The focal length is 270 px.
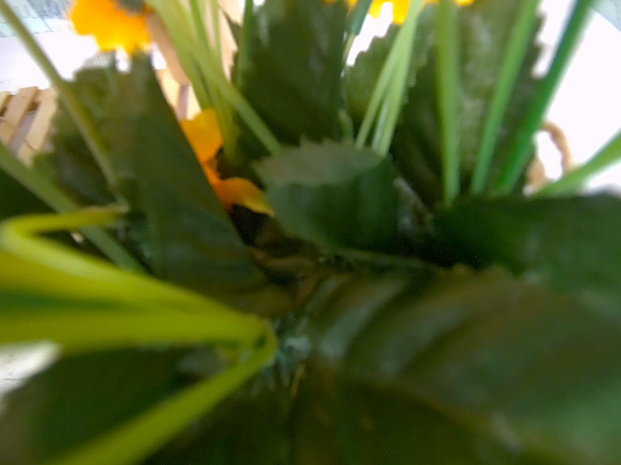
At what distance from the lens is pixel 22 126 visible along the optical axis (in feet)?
0.874

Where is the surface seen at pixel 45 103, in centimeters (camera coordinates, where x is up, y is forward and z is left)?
(12.4, 27.1, 27.2)

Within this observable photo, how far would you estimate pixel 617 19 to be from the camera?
0.345 m

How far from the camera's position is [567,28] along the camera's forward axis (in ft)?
0.191

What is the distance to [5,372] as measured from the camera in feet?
0.590

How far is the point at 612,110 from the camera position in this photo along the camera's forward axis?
24.7 centimetres

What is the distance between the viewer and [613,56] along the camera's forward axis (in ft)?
0.922

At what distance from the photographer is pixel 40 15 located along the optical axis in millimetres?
384

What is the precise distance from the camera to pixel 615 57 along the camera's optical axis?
0.280 m

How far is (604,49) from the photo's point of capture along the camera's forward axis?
0.288 m
